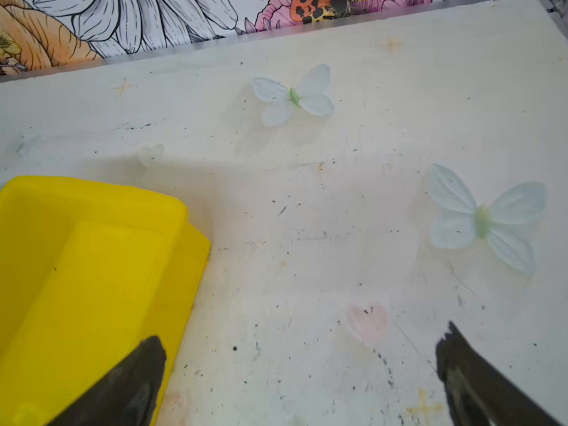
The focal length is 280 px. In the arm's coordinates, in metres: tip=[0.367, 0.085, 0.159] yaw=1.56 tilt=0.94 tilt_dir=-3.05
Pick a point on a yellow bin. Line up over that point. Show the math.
Yellow bin: pixel (40, 273)
Going straight down, the gripper lands at: (324, 345)
Error right in the image ≈ -0.272 m
Error up in the image ≈ 0.062 m
Image right, in the arm's axes = (cos(yaw), sin(yaw)) = (cos(1.56), sin(1.56)) = (0.011, 1.000)
Image up, in the arm's axes = (-sin(yaw), cos(yaw)) = (-1.000, 0.011)
Move = error right × image right + error up × image up = -0.272 × (0.011, 1.000) + 0.062 × (-1.000, 0.011) = (-0.065, -0.271) m
Goal = tip + move = (0.367, 0.085) + (-0.065, -0.271) = (0.302, -0.186) m
Distance to move = √((-0.065)² + (-0.271)²) = 0.279 m
Lined up before the move (within 0.02 m)? 0.279 ≥ 0.02, so no
